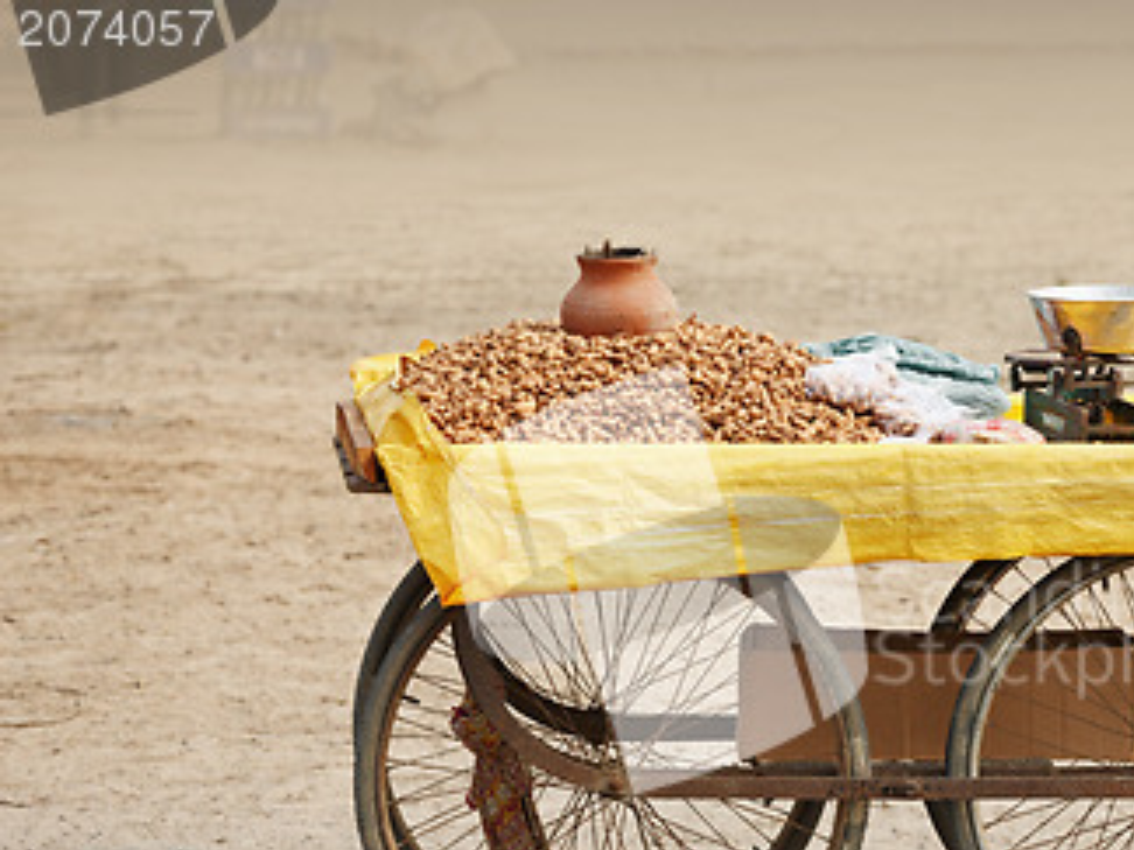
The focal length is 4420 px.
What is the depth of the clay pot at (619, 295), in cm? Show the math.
Endpoints: (558, 309), (679, 309)
Physical size ≈ 22.5 cm
Size in the image = 679 − 558 = 121 px
Depth = focal length × physical size / size in the image = 4420 × 22.5 / 121 = 821.9 cm
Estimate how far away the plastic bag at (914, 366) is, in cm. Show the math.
Endpoints: (812, 344), (1001, 416)
Physical size ≈ 39.2 cm
Size in the image = √((1001 − 812)² + (416 − 344)²) = 202 px
Depth = focal length × physical size / size in the image = 4420 × 39.2 / 202 = 857.7 cm
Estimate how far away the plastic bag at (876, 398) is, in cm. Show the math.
Endpoints: (822, 359), (950, 429)
Physical size ≈ 26.3 cm
Size in the image = √((950 − 822)² + (429 − 359)²) = 146 px
Depth = focal length × physical size / size in the image = 4420 × 26.3 / 146 = 796.2 cm
